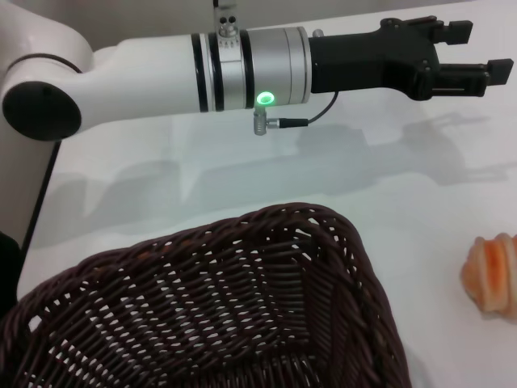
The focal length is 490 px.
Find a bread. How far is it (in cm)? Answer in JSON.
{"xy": [493, 271], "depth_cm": 37.1}
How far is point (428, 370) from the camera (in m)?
0.36
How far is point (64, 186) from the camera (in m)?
0.52
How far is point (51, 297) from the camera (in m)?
0.29
